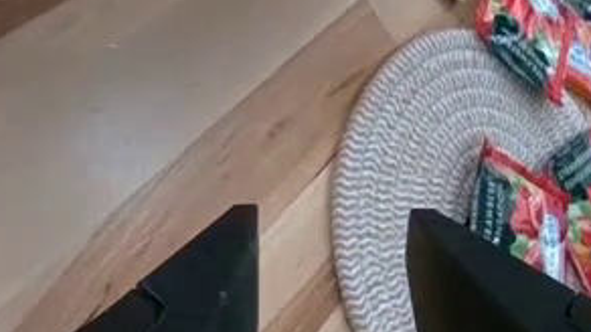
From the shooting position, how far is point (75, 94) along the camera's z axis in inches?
8.42

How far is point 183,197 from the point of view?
23.2cm

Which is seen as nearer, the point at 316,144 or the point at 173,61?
the point at 173,61

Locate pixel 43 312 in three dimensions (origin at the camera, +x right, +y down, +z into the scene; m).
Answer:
(-0.076, 0.044, 0.200)

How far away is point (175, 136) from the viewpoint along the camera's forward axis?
9.15 inches

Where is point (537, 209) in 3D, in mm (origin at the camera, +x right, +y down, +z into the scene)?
(117, 21, 321)

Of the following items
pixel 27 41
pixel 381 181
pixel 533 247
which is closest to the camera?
pixel 27 41

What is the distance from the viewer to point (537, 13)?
13.96 inches

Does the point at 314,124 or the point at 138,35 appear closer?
the point at 138,35

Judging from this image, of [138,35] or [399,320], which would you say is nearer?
[138,35]

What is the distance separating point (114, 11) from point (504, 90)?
20.3cm

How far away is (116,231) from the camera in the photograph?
21.6 centimetres

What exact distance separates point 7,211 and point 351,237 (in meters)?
0.13

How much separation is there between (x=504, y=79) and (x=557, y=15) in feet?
0.21

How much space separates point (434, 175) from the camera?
0.29 metres

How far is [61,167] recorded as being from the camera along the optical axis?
208mm

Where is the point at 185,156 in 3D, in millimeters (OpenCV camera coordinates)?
(-39, -3, 234)

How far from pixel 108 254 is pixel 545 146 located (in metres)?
0.24

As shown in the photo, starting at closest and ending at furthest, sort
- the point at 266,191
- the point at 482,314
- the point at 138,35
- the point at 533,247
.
the point at 482,314, the point at 138,35, the point at 266,191, the point at 533,247

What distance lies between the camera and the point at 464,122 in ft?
1.02

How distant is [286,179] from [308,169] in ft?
0.04

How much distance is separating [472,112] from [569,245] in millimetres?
87

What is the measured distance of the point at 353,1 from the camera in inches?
11.46
